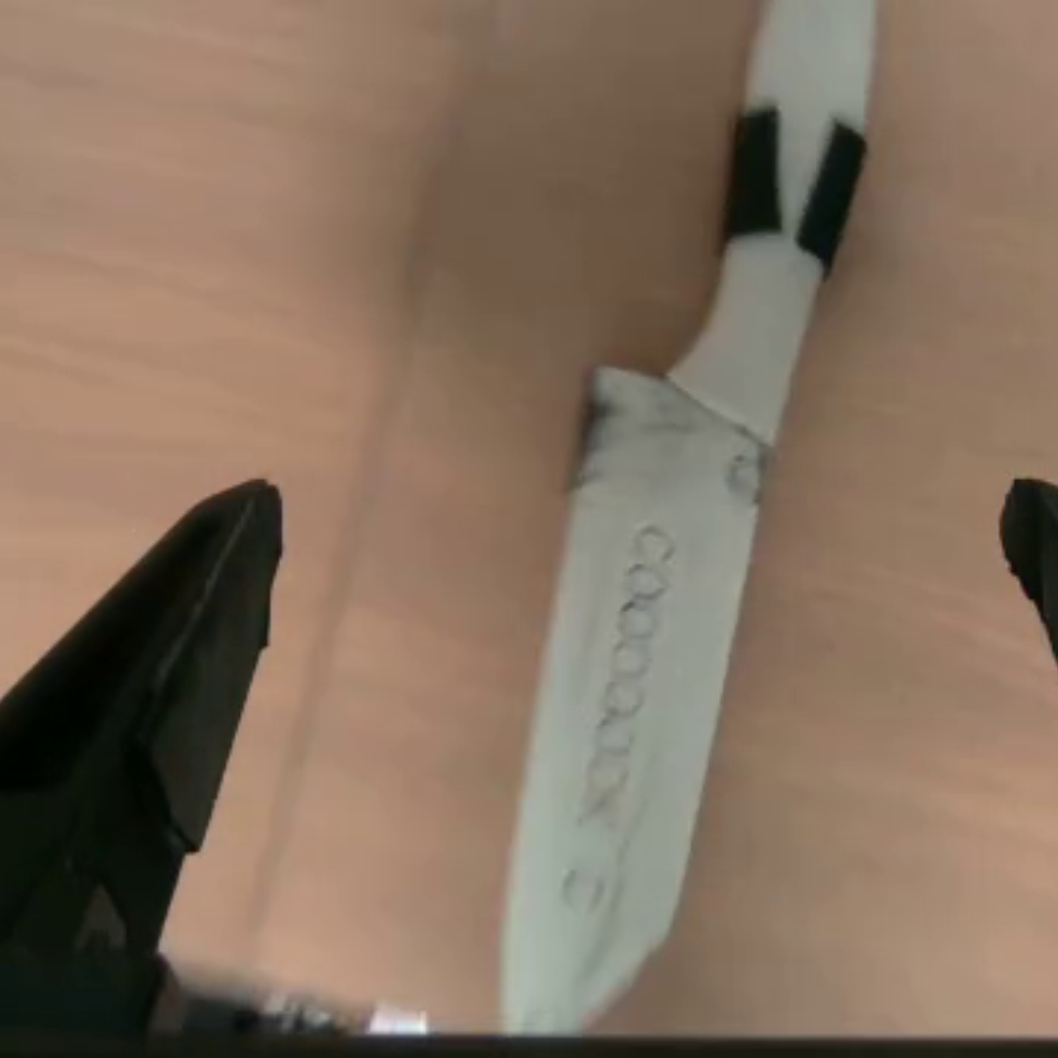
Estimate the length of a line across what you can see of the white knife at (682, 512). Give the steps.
Physical size ≈ 4.5 cm
Opposite edges: (573, 486), (753, 530)
Apparent size = √((753 - 573)² + (530 - 486)²) = 185 px
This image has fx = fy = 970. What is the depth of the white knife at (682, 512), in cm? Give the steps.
Distance from the camera = focal length × physical size / apparent size = 970 × 4.5 / 185 = 23.6 cm
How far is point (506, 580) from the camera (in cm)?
23.8
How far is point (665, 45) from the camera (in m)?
0.25
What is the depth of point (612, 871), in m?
0.22
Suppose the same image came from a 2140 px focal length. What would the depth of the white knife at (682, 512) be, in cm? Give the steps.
Distance from the camera = focal length × physical size / apparent size = 2140 × 4.5 / 185 = 52.1 cm
